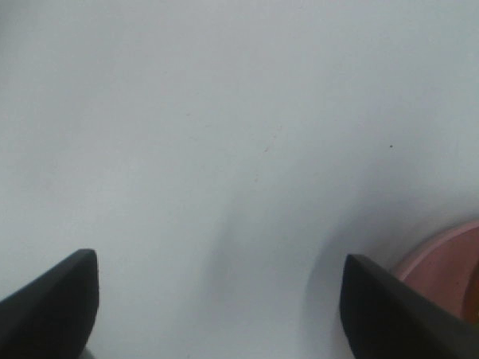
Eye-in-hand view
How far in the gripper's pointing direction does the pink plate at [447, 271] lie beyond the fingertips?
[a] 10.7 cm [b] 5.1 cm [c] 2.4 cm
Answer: a
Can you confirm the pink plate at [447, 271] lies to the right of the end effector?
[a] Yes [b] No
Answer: a
